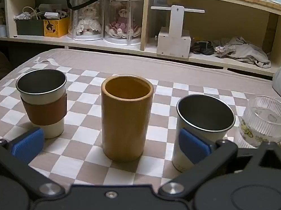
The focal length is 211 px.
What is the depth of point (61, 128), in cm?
35.6
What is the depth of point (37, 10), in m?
1.064
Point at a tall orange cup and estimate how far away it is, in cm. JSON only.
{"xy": [126, 116], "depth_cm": 26.8}
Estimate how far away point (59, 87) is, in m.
0.309
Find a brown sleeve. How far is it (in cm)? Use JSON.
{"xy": [43, 102], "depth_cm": 30.5}
